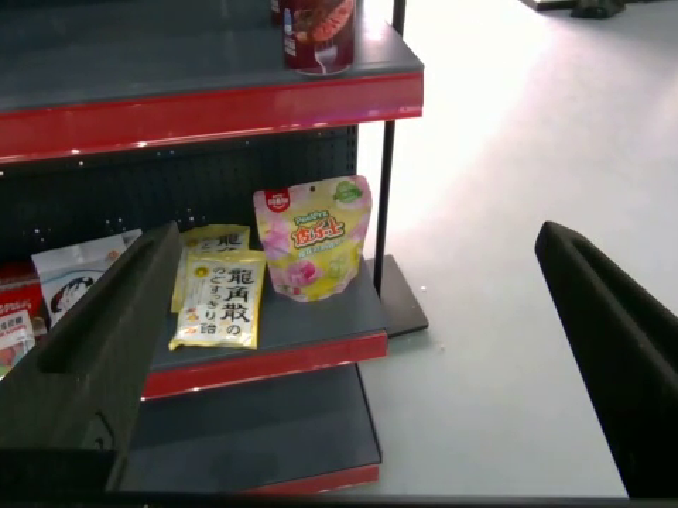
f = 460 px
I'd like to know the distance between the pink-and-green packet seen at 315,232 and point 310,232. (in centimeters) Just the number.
0.9
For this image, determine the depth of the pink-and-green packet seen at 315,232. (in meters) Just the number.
0.718
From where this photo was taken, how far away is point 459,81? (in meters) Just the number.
2.693
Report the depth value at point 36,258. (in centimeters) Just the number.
75.5
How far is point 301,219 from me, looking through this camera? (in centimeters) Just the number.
69.9
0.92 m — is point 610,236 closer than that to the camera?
No
